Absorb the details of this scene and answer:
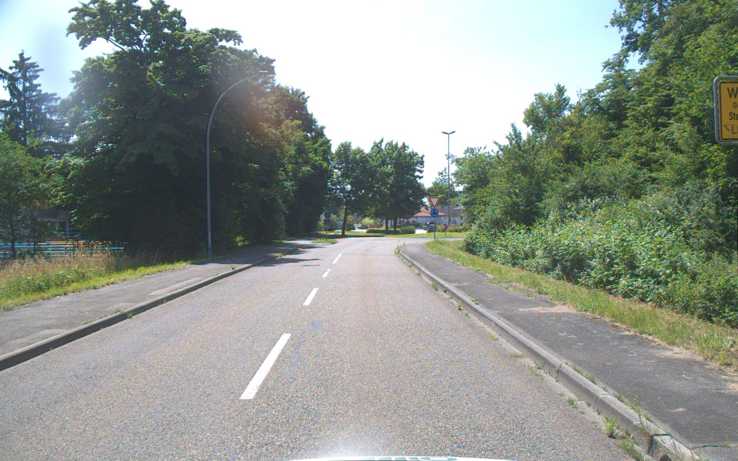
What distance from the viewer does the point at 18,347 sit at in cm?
759

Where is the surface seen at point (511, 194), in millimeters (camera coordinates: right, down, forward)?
(7134, -1574, 32376)

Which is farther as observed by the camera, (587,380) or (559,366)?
(559,366)

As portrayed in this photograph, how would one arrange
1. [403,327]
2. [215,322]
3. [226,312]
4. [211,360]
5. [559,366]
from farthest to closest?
[226,312] > [215,322] > [403,327] > [211,360] > [559,366]

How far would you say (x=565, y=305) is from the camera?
34.8 ft

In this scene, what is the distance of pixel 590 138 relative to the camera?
46244 mm

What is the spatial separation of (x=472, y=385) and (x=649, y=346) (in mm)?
2450

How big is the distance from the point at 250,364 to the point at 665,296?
10.8 m

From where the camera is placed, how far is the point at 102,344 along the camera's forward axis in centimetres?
824

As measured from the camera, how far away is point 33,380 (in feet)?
21.1

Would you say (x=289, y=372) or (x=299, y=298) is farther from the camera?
(x=299, y=298)

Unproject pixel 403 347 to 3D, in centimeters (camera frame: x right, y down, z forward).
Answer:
(35, 142, 764)

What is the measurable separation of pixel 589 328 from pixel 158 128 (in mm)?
22559

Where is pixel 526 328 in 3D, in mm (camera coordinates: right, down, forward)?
(2070, 1327, 8519)

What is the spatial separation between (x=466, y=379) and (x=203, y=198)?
91.1 feet

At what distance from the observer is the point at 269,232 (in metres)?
47.8

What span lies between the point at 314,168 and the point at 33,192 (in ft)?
124

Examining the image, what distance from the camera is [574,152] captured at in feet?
139

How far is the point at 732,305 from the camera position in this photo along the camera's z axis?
11.1 meters

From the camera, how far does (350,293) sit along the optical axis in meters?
13.6

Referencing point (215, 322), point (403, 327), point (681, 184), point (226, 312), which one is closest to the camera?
point (403, 327)

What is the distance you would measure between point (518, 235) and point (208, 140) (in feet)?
49.0

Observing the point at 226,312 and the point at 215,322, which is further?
the point at 226,312
